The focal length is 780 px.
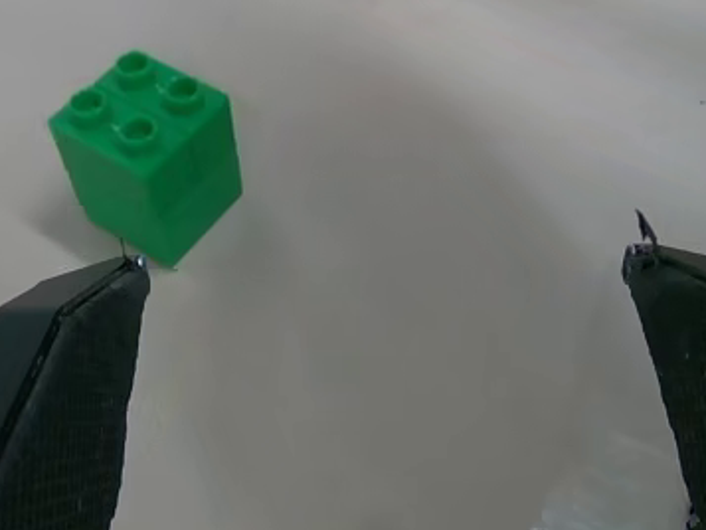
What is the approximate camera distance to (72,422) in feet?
0.24

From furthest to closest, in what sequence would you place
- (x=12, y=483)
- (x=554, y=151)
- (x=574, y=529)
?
(x=554, y=151) > (x=574, y=529) > (x=12, y=483)

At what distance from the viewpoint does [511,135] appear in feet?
0.78

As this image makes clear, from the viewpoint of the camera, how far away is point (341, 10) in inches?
10.59

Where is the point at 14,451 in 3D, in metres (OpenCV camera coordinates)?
(-0.027, 0.015, 0.062)

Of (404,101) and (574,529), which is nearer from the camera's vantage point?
(574,529)

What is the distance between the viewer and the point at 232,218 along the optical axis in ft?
0.71

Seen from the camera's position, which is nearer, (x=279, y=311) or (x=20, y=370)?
(x=20, y=370)

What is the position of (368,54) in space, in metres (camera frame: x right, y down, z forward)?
(0.005, -0.070, 0.256)

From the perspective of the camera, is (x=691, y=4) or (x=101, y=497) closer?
(x=101, y=497)

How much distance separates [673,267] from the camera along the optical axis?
0.314 ft

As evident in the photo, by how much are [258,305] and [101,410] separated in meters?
0.12

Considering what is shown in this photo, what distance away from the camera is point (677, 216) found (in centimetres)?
22.2

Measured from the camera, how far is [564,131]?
239 mm

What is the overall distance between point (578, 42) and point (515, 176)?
69mm

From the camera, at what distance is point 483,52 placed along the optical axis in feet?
0.85

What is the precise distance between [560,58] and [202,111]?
132 mm

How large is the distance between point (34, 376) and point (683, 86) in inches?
9.47

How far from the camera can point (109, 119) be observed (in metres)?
0.18

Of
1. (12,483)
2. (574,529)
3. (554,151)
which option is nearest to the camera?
(12,483)

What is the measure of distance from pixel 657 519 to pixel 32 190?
0.598ft

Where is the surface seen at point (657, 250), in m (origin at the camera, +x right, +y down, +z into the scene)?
(0.040, -0.002, 0.103)

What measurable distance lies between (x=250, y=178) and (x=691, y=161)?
131 mm
